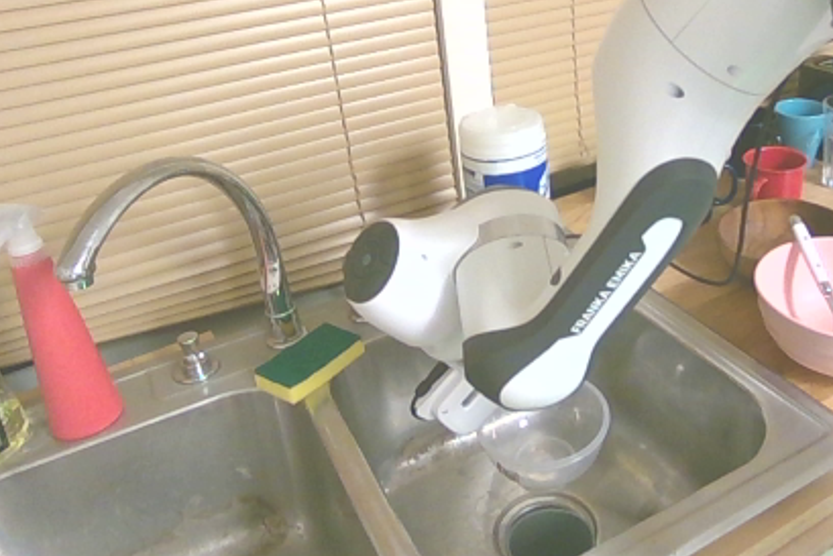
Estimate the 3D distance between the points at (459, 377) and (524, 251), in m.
0.203
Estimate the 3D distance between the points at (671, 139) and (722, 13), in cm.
8.2
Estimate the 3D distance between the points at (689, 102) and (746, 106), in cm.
3.9
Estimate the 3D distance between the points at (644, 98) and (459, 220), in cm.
21.6
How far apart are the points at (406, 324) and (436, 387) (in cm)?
14.2
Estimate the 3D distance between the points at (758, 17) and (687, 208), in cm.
12.5
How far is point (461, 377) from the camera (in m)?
0.756
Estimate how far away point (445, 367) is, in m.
0.752
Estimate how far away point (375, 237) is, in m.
0.643
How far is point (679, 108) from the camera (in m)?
0.478
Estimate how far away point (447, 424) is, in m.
0.776
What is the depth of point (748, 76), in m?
0.463
